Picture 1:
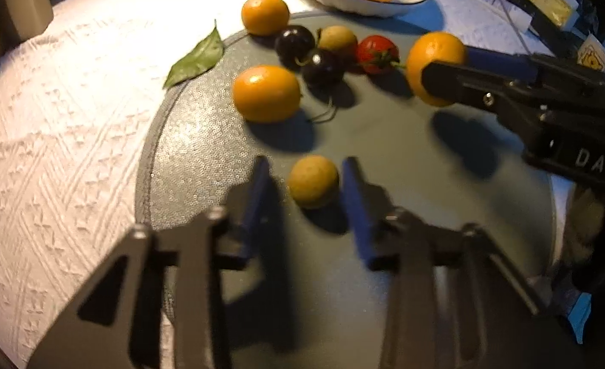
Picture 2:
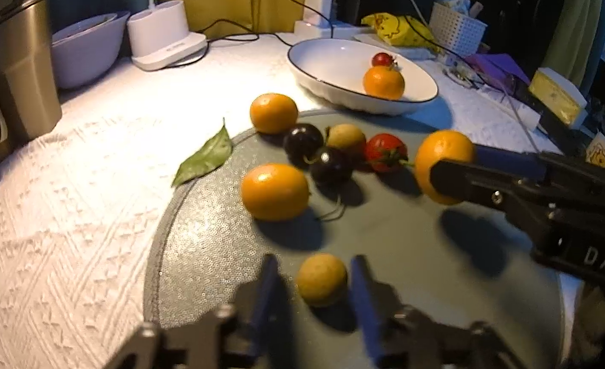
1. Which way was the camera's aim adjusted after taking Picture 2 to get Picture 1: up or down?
Down
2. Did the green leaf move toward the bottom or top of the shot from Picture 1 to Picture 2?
Bottom
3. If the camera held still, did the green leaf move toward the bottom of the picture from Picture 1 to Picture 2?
Yes
